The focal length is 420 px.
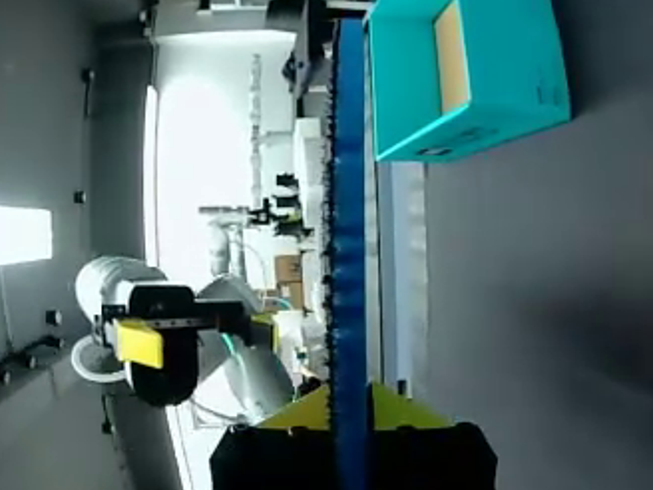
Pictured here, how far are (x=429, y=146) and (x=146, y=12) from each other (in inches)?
199.43

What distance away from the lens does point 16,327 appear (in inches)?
113.00

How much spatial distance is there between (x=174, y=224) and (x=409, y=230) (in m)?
4.031

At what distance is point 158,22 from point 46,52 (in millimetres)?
1568

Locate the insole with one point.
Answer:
(349, 341)

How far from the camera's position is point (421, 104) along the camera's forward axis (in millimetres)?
748

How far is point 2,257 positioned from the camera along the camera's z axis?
5.385 feet

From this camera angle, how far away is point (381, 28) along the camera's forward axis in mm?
730

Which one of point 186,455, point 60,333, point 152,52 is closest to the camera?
point 60,333

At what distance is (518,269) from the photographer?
0.544m

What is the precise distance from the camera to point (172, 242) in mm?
4542

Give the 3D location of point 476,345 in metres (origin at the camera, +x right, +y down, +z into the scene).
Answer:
(0.257, 0.176, 0.677)

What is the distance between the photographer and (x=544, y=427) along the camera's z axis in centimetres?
47.2

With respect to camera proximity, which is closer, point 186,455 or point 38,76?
point 38,76

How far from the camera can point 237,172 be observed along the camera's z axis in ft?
14.803

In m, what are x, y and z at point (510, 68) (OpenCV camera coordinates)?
(0.194, -0.187, 0.386)

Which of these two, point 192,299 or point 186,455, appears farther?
point 186,455

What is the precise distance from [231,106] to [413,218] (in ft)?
13.142
